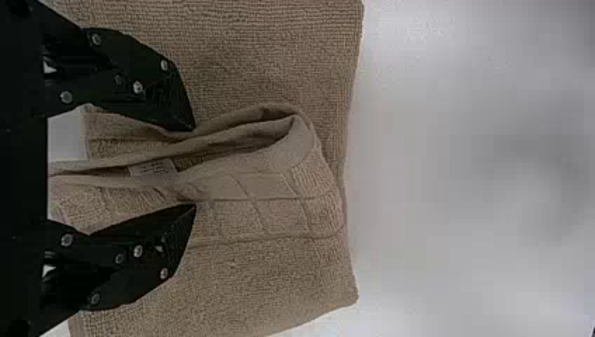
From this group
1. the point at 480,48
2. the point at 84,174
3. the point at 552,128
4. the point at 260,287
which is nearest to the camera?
the point at 84,174

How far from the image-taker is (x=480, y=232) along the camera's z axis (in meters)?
0.305

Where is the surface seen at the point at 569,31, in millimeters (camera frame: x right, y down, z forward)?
(257, -131, 292)

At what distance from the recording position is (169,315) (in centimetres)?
21.4

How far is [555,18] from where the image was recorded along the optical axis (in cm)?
28.5

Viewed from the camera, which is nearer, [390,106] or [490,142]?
[390,106]

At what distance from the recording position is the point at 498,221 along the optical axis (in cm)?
30.9

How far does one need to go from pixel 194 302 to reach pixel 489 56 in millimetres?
319

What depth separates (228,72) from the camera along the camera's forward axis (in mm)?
212

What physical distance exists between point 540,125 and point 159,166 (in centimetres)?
35.3

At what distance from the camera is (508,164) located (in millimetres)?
300

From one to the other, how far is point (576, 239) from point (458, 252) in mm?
166

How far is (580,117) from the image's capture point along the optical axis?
0.315m

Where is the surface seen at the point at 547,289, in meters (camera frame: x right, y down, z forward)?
(0.284, 0.142, 0.349)

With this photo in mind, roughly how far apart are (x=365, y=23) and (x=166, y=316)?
262 mm

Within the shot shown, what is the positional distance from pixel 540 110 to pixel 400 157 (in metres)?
0.163

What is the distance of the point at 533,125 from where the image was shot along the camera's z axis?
0.300 m

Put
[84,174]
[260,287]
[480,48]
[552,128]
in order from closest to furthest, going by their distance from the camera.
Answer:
[84,174] < [260,287] < [480,48] < [552,128]

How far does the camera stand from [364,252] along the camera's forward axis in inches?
10.62

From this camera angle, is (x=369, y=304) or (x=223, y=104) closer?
(x=223, y=104)

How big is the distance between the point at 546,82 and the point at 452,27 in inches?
4.85

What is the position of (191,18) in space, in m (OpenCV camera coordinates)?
(-0.073, -0.097, 0.199)

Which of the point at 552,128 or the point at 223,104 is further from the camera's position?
the point at 552,128
